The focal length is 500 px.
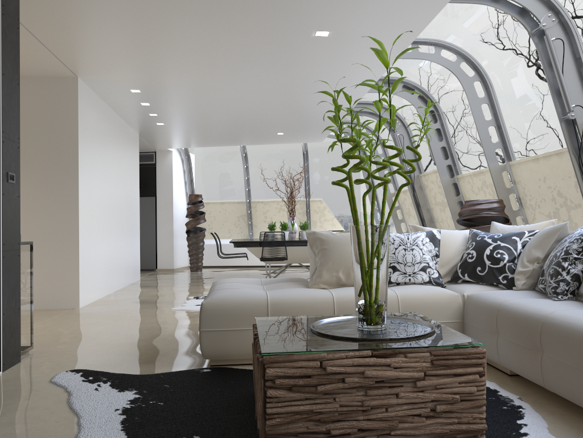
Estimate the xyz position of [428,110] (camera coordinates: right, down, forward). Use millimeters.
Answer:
(670, -528, 2470)

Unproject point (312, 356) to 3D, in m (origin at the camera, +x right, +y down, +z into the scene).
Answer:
(0.09, 0.56, 2.07)

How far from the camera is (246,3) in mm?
4386

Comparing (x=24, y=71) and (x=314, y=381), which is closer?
(x=314, y=381)

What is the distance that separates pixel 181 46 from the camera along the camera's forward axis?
538 centimetres

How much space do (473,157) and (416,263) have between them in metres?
3.98

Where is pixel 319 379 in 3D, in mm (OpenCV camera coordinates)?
(113, 658, 2073)

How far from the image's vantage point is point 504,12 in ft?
15.7

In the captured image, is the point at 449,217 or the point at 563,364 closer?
the point at 563,364

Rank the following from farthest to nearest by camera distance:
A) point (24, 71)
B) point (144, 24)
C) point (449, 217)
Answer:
point (449, 217), point (24, 71), point (144, 24)

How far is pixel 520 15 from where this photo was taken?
15.7 ft

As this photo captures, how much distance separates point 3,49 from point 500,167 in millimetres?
5454

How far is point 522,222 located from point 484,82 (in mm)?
1841

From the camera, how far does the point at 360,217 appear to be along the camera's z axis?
1291 centimetres

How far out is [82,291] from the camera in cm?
641

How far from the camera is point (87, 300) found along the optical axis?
6642 mm

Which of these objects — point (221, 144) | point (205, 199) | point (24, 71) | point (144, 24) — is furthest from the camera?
point (205, 199)

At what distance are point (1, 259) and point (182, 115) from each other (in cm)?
554

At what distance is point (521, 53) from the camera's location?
552cm

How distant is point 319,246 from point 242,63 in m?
2.91

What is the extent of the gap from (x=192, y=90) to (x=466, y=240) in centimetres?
448

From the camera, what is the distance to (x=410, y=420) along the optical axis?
2.10 meters

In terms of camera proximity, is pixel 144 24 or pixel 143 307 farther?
pixel 143 307
